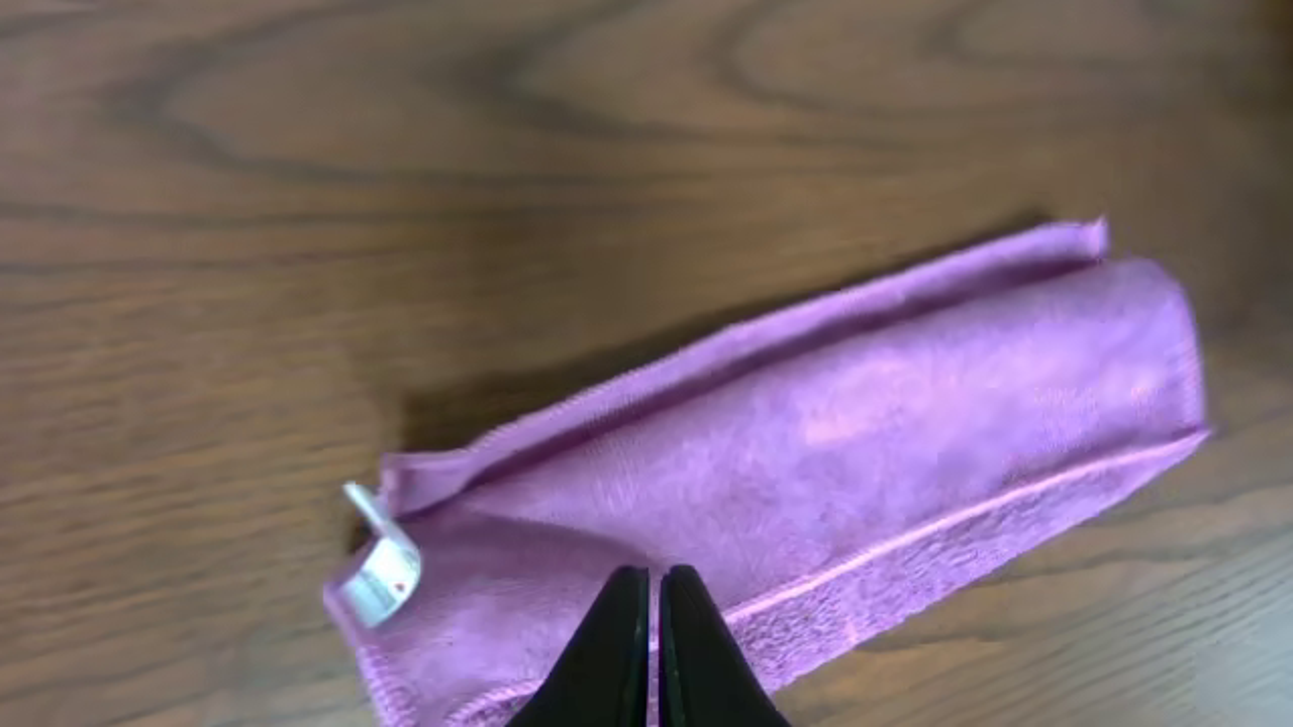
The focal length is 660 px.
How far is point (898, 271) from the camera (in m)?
0.265
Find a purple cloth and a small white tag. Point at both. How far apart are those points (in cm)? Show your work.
Purple cloth: at (904, 425), depth ≈ 23.7 cm
Small white tag: at (378, 586), depth ≈ 17.3 cm
Offset in the image plane ≈ 16.7 cm
Depth offset = 23.7 − 17.3 = 6.4 cm
Straight-line distance = √(offset in the image plane² + depth offset²) = √(16.7² + 6.4²) = 17.9 cm
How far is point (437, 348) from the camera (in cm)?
21.9
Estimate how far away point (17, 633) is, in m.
0.180
